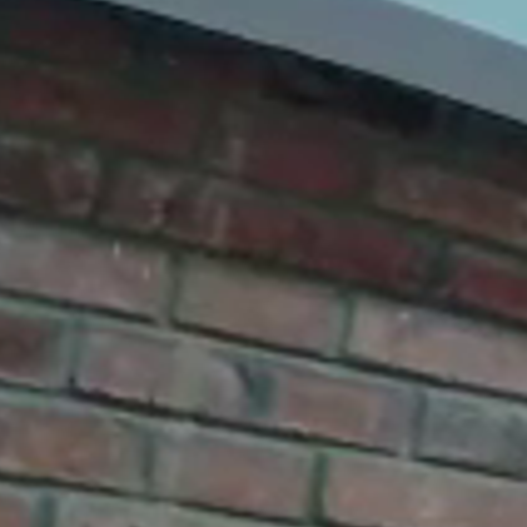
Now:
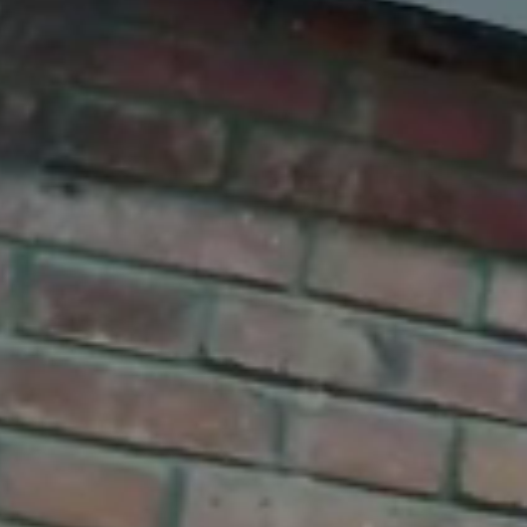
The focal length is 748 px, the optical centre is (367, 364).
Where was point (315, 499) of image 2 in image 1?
[182, 525]
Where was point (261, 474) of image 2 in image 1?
[129, 501]
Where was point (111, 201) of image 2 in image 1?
out of view
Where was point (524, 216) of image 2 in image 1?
[386, 253]
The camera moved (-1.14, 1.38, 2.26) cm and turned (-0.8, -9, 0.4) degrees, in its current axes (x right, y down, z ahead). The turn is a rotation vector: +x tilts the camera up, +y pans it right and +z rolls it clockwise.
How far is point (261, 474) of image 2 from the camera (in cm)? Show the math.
Match in image 1: (129, 501)
Lens distortion: too large to triangulate
Depth ≈ 46.8 cm
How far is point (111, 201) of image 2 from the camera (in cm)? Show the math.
Match in image 1: out of view, so can't triangulate
Depth ≈ 46.8 cm
